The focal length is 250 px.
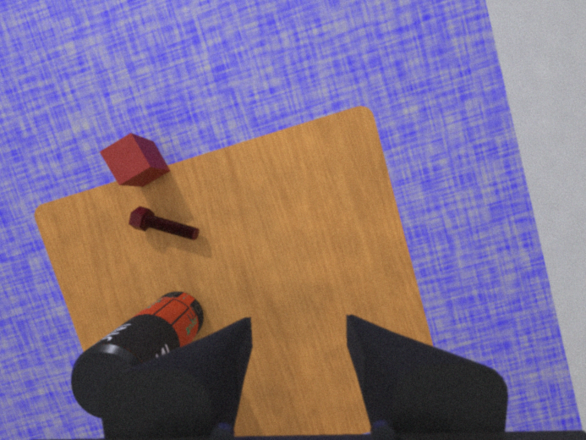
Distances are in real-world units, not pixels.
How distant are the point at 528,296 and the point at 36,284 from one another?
62.9 cm

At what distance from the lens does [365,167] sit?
29.6cm

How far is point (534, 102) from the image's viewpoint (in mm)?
867

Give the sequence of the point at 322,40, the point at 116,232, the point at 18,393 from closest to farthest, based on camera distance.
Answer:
the point at 322,40, the point at 116,232, the point at 18,393

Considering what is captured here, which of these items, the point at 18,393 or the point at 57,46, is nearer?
the point at 57,46

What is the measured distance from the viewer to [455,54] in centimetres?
28.2

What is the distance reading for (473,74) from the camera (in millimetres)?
283

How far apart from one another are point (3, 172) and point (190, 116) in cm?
25.4

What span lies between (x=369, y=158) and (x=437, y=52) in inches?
5.57

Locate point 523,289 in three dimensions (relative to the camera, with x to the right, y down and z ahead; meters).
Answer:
(0.283, 0.086, 0.303)

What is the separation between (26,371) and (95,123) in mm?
349

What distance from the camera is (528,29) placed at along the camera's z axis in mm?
847

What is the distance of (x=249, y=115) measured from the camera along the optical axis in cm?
29.5

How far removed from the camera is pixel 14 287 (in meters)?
0.33

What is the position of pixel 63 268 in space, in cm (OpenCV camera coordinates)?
(-30.0, 6.4, 32.0)

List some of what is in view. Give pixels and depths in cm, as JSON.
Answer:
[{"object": "block", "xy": [134, 161], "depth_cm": 26.3}, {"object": "can", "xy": [135, 345], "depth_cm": 20.7}, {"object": "bolt", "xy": [149, 220], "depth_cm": 29.1}]

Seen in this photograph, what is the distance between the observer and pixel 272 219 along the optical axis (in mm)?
305
